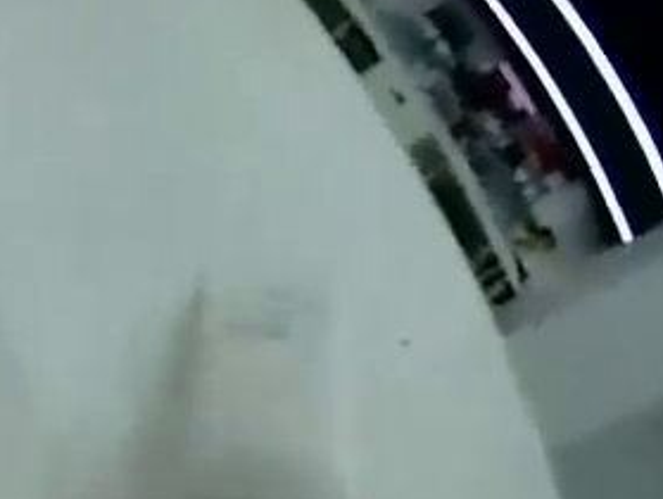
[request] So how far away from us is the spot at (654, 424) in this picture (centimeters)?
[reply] 277.5 centimeters
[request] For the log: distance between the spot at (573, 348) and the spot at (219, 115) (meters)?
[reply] 2.558 meters
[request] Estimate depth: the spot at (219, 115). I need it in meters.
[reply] 0.304 meters
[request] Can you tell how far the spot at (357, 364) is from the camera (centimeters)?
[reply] 29.4 centimeters
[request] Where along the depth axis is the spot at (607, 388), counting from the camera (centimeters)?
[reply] 234.1 centimeters
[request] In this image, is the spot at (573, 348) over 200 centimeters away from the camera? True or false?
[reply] true
